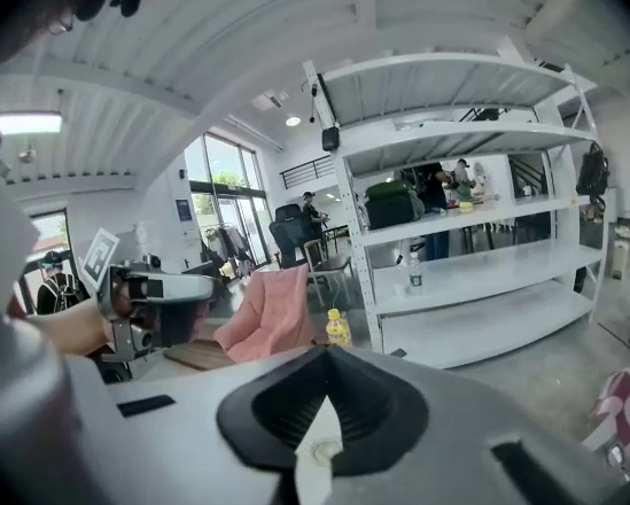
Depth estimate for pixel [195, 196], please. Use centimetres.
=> 368.9
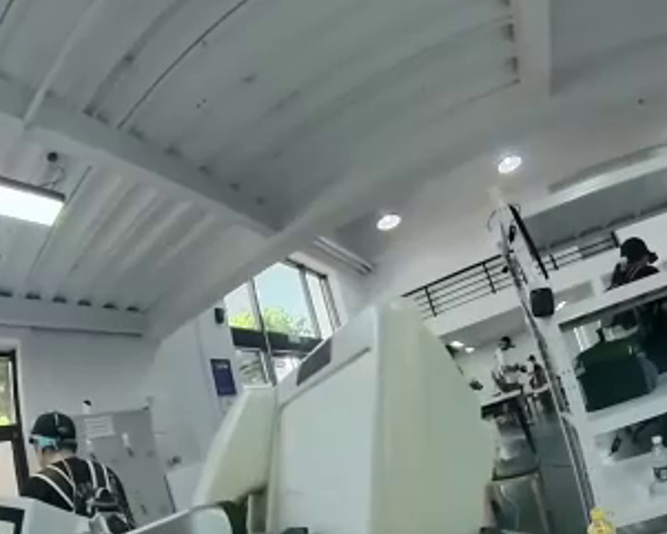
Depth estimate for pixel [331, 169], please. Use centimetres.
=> 236.8
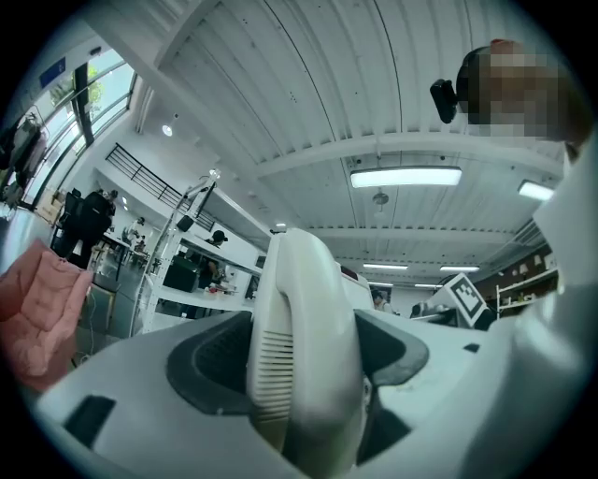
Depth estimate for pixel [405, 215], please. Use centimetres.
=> 214.8
